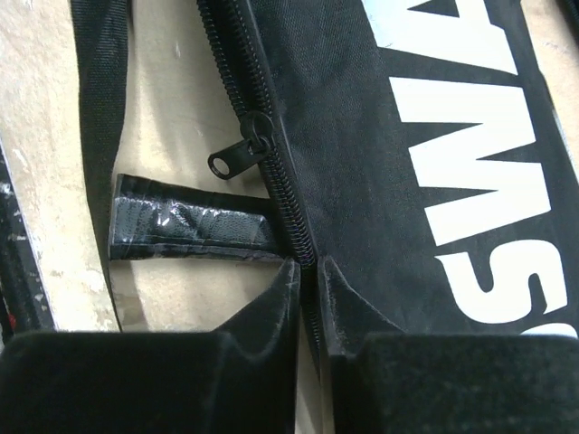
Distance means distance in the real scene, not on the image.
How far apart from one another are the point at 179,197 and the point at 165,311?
0.052m

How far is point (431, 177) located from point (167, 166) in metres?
0.103

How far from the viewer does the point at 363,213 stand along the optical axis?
0.154 m

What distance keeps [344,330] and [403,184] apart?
0.294ft

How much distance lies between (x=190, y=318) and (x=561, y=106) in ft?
0.755

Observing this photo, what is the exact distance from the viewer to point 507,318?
163 mm

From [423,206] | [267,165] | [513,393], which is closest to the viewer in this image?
[513,393]

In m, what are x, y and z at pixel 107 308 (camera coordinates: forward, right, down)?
(0.152, -0.069, 0.035)

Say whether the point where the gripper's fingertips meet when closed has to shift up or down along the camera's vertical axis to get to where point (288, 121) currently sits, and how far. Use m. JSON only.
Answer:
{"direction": "up", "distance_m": 0.052}

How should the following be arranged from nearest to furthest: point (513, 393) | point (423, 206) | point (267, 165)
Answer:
point (513, 393)
point (267, 165)
point (423, 206)

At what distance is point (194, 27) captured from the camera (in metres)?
0.151

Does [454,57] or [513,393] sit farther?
[454,57]

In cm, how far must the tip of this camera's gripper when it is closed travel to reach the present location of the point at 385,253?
3.2

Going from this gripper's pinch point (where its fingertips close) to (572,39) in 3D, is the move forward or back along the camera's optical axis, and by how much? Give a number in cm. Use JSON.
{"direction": "forward", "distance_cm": 6.4}

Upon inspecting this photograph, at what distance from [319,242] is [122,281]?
0.076m

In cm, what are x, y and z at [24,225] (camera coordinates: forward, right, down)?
(14.1, -9.2, 0.3)

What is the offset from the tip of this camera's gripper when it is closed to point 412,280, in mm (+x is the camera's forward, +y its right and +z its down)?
(10, 43, 9)

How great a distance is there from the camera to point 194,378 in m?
0.032

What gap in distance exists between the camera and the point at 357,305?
9.4 centimetres

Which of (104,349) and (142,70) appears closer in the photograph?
(104,349)

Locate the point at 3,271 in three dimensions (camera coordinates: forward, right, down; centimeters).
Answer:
(14.0, -9.8, 1.9)

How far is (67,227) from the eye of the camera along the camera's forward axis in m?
0.145

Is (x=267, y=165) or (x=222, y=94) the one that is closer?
(x=267, y=165)

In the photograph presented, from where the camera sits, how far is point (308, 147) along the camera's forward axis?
14.8 cm

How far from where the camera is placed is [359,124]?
0.488 ft

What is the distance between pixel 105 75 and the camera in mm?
142

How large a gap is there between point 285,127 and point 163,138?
4.7 centimetres
